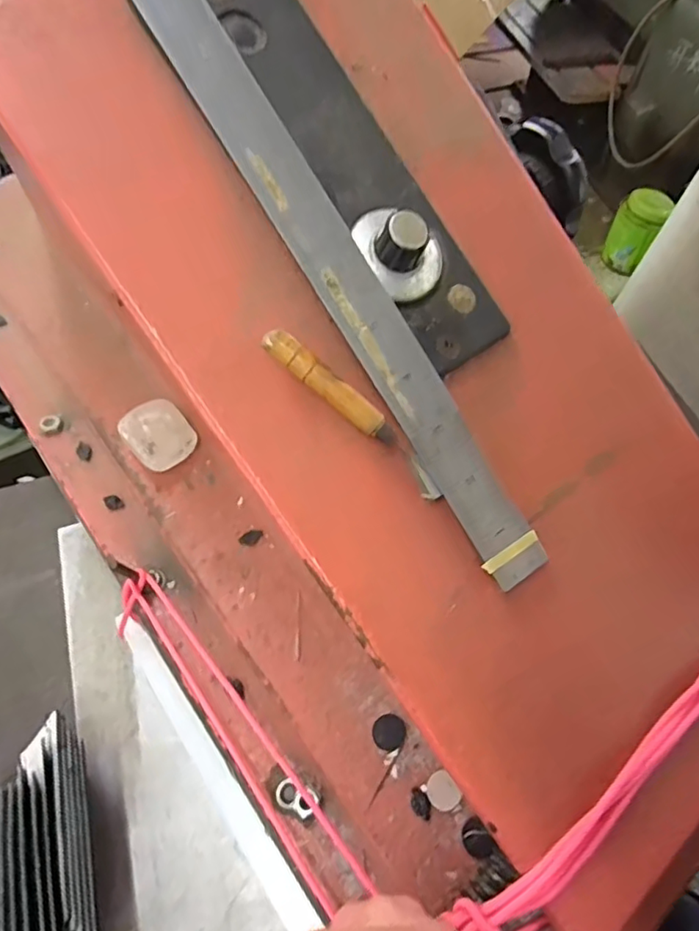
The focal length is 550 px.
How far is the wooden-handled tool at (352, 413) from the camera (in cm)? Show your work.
Edges: (264, 335), (440, 496)
Actual size across the line of sight ≈ 9.6 cm
Size in the image = √((440 - 264)² + (496 - 335)²) = 239 px
Depth = focal length · actual size / size in the image = 550 · 9.6 / 239 = 22.1 cm
